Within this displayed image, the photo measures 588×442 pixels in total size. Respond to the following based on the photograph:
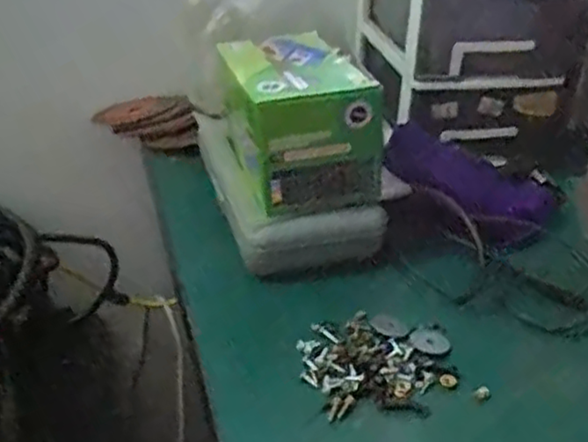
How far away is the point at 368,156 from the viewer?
0.57m

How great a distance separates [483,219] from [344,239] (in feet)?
0.42

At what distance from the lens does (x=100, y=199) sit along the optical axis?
1.03m

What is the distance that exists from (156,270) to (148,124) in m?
0.45

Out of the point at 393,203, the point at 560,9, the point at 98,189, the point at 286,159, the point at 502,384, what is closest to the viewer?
the point at 502,384

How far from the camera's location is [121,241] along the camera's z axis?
3.696 feet

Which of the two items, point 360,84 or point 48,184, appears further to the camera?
point 48,184

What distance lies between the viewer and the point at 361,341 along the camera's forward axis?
0.51 meters

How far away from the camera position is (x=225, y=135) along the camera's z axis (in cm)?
71.1

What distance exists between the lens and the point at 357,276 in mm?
576

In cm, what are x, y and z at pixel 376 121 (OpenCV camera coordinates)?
(6.7, -8.0, 56.5)

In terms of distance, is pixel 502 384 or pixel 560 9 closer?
pixel 502 384

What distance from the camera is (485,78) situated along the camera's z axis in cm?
73.3

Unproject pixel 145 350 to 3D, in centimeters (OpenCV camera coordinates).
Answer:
(-20.2, 17.7, 96.9)

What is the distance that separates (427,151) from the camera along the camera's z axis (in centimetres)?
75.0

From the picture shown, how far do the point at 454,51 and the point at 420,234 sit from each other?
0.717 ft

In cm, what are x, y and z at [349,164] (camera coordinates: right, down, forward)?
(4.5, -4.6, 56.8)

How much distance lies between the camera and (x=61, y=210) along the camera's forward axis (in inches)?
42.44

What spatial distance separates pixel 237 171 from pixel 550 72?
357mm

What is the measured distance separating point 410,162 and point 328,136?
0.23 metres

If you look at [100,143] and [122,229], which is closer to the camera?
[100,143]

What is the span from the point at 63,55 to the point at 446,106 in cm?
49.2

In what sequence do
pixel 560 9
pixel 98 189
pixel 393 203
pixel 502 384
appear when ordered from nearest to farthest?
pixel 502 384
pixel 393 203
pixel 560 9
pixel 98 189
